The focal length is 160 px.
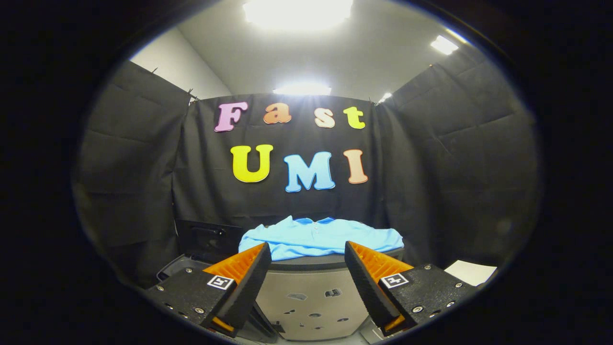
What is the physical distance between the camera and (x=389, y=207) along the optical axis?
992 millimetres

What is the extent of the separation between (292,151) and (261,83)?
2199 mm

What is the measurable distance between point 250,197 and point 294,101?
989mm

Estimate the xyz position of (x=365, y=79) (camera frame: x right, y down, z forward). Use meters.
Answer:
(0.974, -2.053, 2.164)

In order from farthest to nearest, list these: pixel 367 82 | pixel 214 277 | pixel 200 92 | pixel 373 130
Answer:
pixel 367 82
pixel 200 92
pixel 373 130
pixel 214 277

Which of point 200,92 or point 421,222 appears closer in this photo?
point 421,222

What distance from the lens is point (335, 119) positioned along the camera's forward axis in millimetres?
1226

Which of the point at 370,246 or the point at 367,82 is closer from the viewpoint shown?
the point at 370,246

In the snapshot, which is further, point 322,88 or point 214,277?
point 322,88

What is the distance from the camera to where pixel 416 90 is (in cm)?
77.9

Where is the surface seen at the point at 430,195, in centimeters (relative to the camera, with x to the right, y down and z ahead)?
(73.6, 12.0, 76.1)

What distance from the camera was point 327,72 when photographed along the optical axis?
2.050m

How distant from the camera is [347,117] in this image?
124.2 centimetres

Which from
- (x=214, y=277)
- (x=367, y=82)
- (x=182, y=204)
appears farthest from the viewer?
(x=367, y=82)

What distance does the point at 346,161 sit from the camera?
3.719ft

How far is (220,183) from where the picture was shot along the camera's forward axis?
1003 millimetres

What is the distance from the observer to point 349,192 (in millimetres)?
1092

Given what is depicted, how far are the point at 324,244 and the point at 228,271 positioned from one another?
0.287m

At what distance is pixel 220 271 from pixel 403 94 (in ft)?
4.716

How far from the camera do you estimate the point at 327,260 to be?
29.1 centimetres

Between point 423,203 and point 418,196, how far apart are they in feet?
0.223

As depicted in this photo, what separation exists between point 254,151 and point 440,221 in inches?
54.63

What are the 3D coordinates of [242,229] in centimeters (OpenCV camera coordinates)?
(-25.2, 21.1, 50.5)
